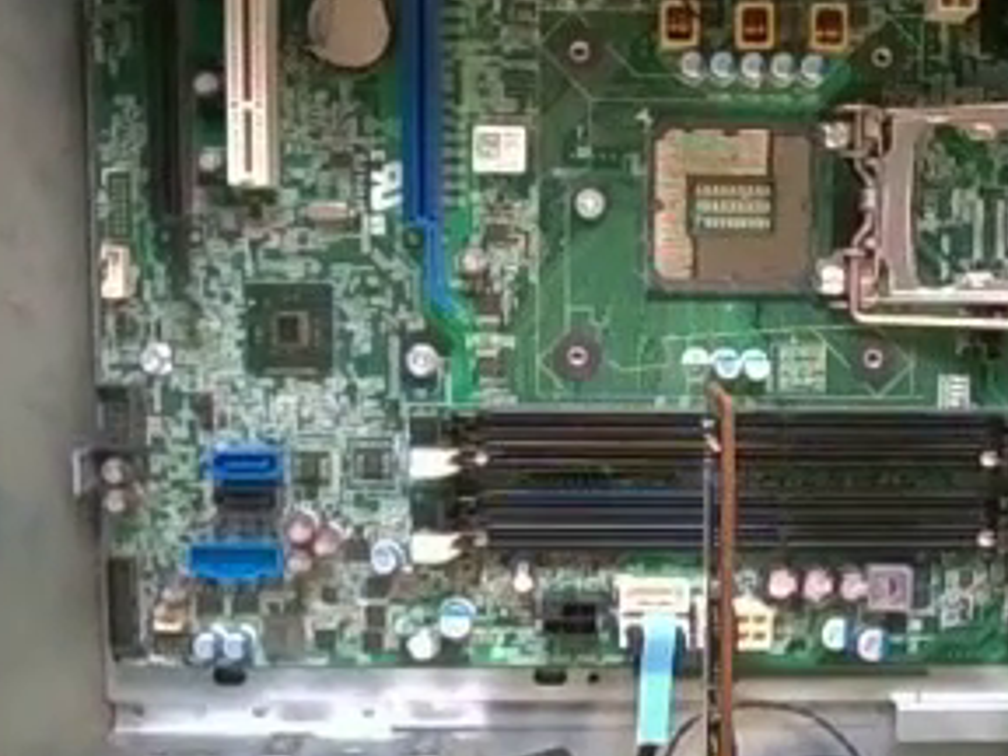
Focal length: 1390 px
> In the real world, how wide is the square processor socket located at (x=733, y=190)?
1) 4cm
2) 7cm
1
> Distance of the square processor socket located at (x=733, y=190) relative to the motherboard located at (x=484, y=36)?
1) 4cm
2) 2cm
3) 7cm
3
